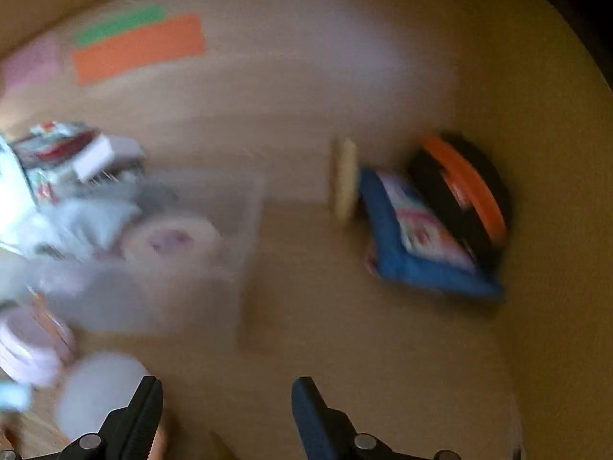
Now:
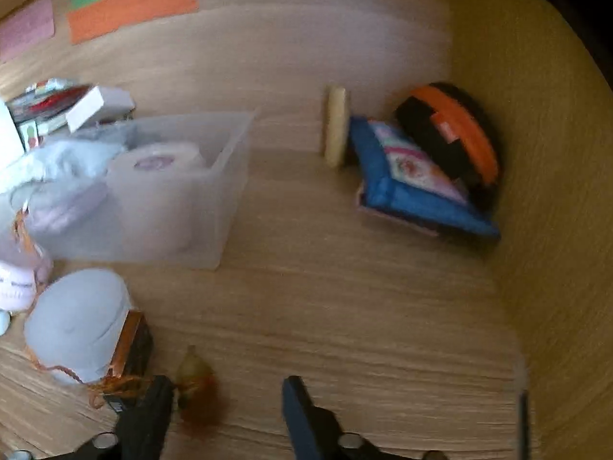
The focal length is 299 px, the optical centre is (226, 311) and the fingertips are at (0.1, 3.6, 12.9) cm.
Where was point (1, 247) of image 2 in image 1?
[21, 325]
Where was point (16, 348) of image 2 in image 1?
[43, 420]
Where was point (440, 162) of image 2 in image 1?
[448, 223]
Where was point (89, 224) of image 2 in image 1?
[106, 292]
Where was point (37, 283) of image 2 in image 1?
[61, 363]
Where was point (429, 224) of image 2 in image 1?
[437, 290]
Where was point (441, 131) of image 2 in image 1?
[450, 191]
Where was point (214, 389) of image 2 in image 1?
out of view
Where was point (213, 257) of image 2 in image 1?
[231, 335]
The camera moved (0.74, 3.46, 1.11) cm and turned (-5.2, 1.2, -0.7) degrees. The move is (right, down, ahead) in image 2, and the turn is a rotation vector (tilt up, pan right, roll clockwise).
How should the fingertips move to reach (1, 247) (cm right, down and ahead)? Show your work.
Same point in image 1: (21, 325)
Lens distortion: too large to triangulate
Estimated depth ≈ 15.5 cm
Right of the camera ≈ -15.1 cm
Down from the camera ≈ -4.2 cm
Offset = (right, down, depth) − fingertips = (-15.1, -4.2, 15.5) − (0.1, 3.6, 12.9) = (-15.2, -7.8, 2.6) cm
Between the fingers? no
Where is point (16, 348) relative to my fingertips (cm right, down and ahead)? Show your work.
Same point in image 1: (43, 420)
Lens distortion: too large to triangulate
Estimated depth ≈ 16.7 cm
Right of the camera ≈ -14.5 cm
Down from the camera ≈ 2.6 cm
Offset = (right, down, depth) − fingertips = (-14.5, 2.6, 16.7) − (0.1, 3.6, 12.9) = (-14.6, -1.0, 3.8) cm
Between the fingers? no
